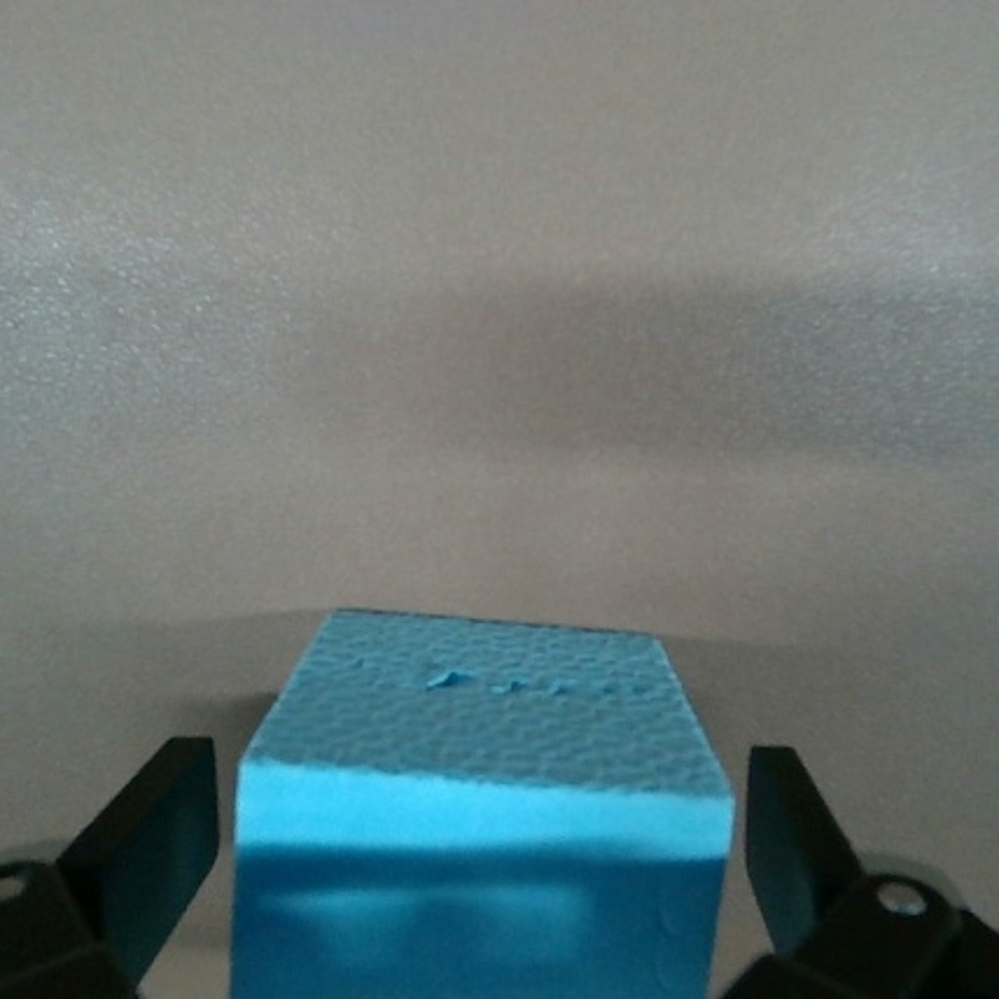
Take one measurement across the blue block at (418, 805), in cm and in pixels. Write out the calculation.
Real size ≈ 5.8 cm
Opposite edges: (239, 805), (731, 805)
Size in the image = 731 − 239 = 492 px
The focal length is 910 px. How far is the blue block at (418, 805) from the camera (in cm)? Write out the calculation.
Depth = focal length × real size ÷ size in the image = 910 × 5.8 ÷ 492 = 10.7 cm
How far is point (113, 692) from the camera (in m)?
0.16
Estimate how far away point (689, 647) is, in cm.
16.7
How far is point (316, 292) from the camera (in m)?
0.16
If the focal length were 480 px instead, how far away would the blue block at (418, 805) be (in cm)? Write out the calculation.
Depth = focal length × real size ÷ size in the image = 480 × 5.8 ÷ 492 = 5.7 cm
